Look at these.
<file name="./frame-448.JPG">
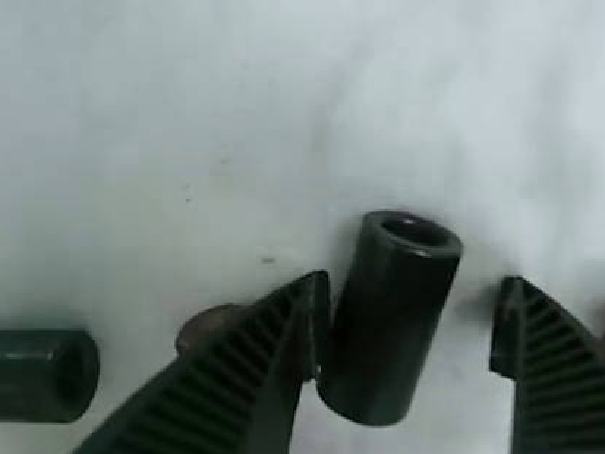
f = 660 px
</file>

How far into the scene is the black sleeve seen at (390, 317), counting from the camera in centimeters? about 12.5 cm
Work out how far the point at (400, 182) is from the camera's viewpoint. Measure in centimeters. about 13.0 cm
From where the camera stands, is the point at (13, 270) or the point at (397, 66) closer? the point at (397, 66)
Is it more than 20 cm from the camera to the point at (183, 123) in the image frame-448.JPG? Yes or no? no
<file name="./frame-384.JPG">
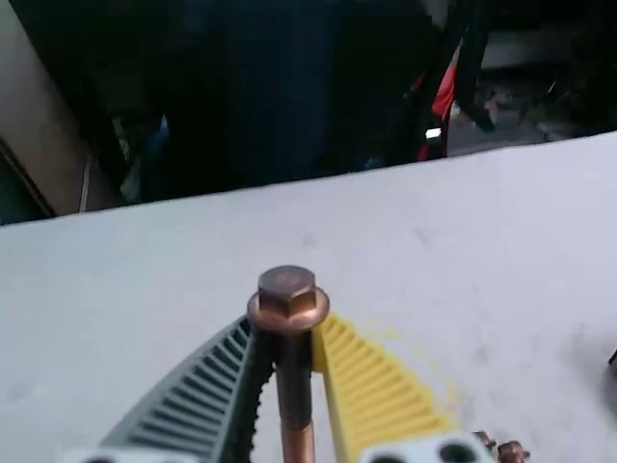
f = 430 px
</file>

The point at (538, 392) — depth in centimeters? about 28.7 cm
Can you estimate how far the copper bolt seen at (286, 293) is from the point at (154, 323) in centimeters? about 27.5 cm
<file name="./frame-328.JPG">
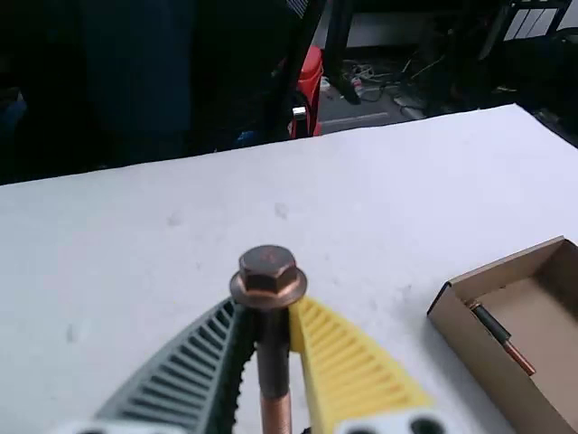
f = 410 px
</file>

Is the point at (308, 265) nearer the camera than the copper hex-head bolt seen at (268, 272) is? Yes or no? no
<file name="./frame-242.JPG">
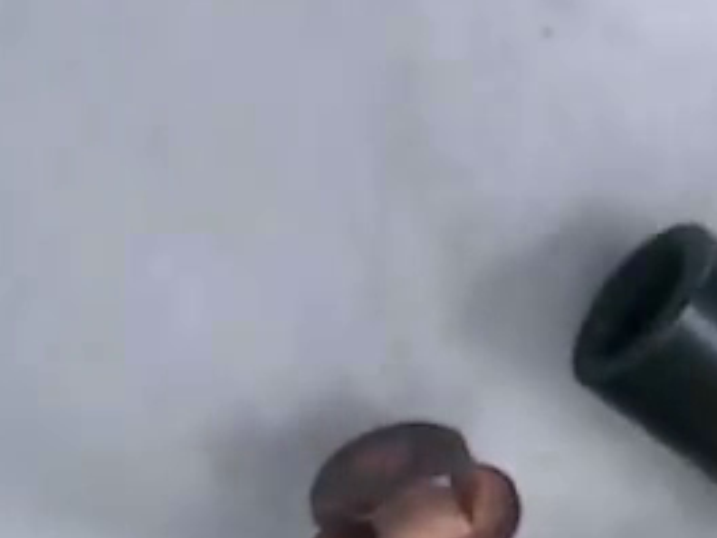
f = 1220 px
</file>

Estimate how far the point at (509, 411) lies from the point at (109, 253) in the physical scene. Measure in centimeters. about 4.4 cm
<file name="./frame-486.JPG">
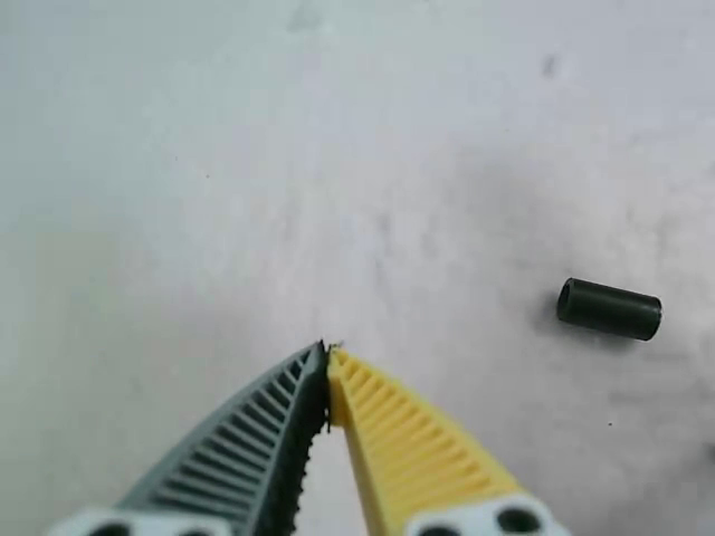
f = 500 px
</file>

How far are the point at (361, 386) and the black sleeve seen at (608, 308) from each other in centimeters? about 13.0 cm
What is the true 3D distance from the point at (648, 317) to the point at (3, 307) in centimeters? about 30.0 cm
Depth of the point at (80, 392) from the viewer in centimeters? about 23.2 cm
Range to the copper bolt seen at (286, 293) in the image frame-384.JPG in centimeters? about 11.4 cm
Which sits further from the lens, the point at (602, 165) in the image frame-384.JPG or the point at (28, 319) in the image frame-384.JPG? the point at (602, 165) in the image frame-384.JPG
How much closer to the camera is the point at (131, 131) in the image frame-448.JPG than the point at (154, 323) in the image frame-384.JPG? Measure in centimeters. 21.7 cm
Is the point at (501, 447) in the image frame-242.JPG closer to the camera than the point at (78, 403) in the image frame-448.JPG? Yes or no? yes
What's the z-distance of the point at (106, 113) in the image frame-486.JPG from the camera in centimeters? about 30.3 cm
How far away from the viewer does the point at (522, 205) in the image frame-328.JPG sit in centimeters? about 55.6 cm
